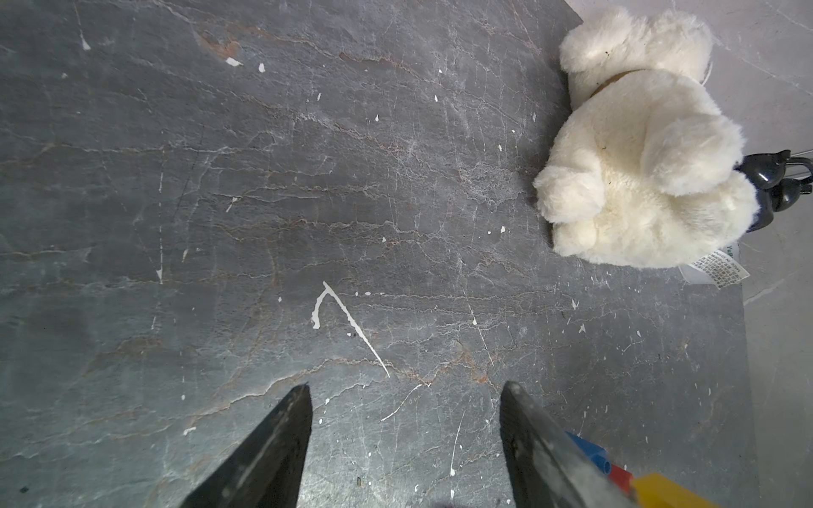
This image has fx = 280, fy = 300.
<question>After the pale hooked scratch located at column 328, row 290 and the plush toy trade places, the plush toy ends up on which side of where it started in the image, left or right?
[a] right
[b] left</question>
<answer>b</answer>
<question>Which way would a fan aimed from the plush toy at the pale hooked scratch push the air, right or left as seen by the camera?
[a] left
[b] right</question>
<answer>a</answer>
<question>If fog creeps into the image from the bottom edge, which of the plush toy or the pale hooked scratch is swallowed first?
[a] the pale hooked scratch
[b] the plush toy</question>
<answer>a</answer>
